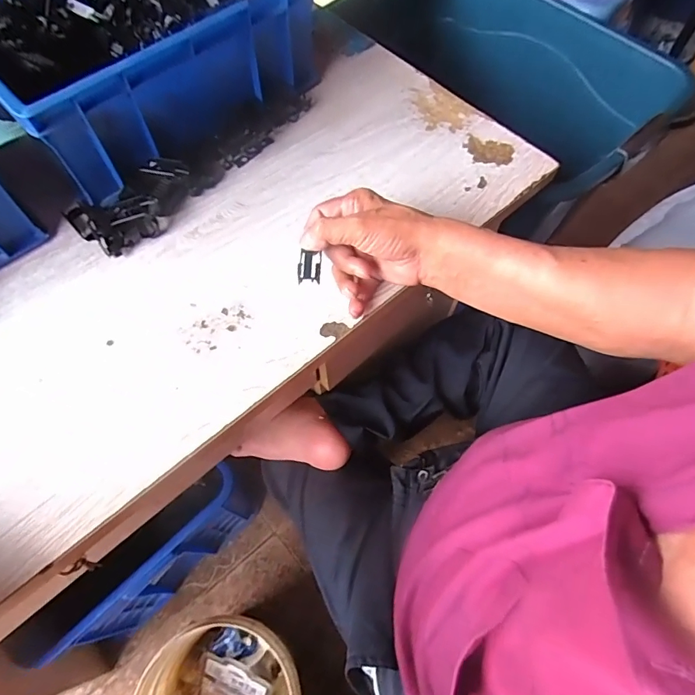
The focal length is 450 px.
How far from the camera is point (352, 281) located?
1.386 ft

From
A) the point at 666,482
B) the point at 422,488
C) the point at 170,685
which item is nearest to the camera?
the point at 666,482

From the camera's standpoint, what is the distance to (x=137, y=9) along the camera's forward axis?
499 millimetres

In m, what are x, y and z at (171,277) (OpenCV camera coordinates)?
(-0.179, -0.071, 0.458)

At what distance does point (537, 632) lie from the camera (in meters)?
0.230

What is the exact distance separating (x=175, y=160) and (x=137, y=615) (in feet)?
2.991

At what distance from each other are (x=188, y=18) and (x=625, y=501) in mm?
586

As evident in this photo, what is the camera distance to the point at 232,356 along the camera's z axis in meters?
0.421

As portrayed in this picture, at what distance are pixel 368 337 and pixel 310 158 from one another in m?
0.234

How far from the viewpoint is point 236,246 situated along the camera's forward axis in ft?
1.570

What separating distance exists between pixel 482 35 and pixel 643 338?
0.806 metres

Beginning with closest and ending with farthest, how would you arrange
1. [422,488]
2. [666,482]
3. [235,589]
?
[666,482] → [422,488] → [235,589]

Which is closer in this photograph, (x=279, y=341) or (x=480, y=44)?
(x=279, y=341)

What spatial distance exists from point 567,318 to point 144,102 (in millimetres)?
447

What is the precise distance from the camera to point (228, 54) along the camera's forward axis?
48.2 centimetres

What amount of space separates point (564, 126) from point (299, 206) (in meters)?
0.851

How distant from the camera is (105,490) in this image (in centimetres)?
36.4

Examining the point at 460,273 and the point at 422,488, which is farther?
the point at 422,488

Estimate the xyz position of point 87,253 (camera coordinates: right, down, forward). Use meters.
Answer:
(-0.270, -0.097, 0.468)

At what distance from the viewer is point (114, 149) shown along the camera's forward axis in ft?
1.499

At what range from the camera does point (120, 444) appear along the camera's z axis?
38.4cm

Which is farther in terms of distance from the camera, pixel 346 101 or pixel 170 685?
pixel 170 685

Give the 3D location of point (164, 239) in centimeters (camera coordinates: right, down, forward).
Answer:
(-19.5, -11.5, 48.2)
